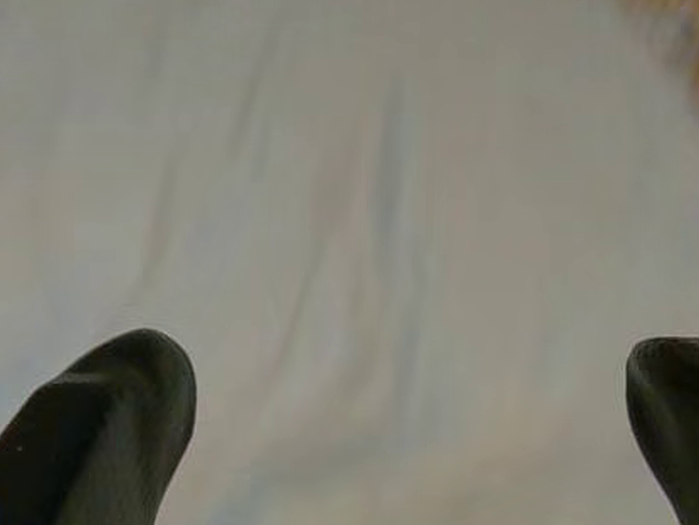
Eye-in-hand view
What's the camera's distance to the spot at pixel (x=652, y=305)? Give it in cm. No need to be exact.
32 centimeters
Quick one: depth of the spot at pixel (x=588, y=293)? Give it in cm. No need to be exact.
32 centimeters
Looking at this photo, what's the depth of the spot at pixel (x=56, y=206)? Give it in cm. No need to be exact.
31 centimeters
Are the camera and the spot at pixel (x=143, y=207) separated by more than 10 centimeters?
yes
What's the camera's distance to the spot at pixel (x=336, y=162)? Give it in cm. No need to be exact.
38 centimeters
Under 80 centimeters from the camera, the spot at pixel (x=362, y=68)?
yes
